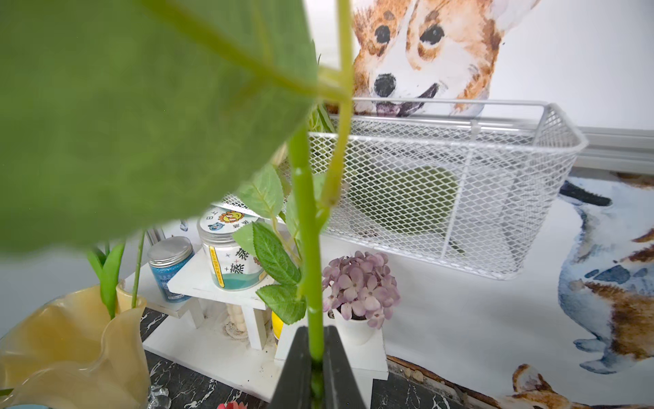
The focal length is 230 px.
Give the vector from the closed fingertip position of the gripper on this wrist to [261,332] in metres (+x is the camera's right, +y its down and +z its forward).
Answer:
(-0.110, 0.179, 0.354)

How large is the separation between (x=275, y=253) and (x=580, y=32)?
0.33 meters

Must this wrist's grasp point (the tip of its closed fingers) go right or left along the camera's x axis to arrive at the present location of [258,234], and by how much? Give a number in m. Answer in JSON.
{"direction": "left", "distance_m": 0.047}

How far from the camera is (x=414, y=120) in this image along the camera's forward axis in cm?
26.9

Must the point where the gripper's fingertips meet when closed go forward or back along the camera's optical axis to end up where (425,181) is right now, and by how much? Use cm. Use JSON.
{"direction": "forward", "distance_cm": 9.4}

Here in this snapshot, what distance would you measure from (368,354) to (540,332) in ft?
0.84

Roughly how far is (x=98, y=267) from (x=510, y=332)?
1.998ft

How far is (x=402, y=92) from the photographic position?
0.940 feet

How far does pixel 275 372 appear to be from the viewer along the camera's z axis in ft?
1.42

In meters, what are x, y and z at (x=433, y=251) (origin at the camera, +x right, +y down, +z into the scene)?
(0.106, 0.038, 0.210)

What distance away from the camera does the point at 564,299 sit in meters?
0.30

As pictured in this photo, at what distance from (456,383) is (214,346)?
479 millimetres

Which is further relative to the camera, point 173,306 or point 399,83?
point 173,306

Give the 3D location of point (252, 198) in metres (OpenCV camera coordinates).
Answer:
(-0.048, -0.006, 0.171)

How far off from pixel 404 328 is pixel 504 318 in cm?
15.8

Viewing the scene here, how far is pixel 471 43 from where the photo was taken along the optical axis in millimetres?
242

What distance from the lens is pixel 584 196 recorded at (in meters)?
0.25

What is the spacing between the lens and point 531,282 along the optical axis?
1.009ft

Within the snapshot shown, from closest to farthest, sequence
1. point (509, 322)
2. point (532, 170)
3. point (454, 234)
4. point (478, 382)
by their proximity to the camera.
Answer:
point (532, 170) → point (454, 234) → point (509, 322) → point (478, 382)

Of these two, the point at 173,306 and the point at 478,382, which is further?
the point at 478,382

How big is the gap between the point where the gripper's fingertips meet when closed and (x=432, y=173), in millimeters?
148

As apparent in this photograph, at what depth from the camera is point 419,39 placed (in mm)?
259

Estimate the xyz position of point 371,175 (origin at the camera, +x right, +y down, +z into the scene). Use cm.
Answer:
(5.0, -2.7, 21.1)

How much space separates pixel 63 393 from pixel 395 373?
48.3cm

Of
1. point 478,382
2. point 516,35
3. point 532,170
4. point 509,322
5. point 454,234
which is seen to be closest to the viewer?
point 532,170

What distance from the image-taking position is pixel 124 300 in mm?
311

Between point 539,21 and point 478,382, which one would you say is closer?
point 539,21
